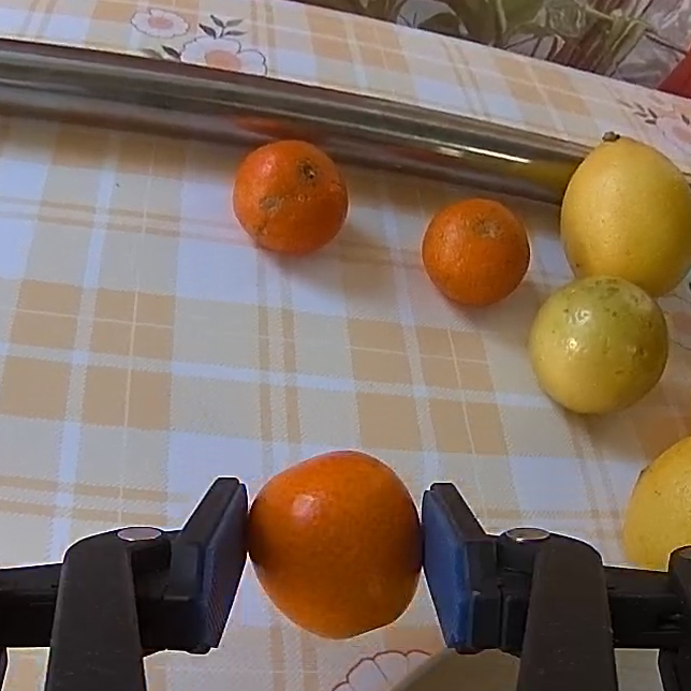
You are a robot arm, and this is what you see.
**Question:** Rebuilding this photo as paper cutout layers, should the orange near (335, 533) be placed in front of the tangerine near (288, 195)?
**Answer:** Yes.

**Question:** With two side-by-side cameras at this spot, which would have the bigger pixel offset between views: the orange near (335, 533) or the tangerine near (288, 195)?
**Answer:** The orange.

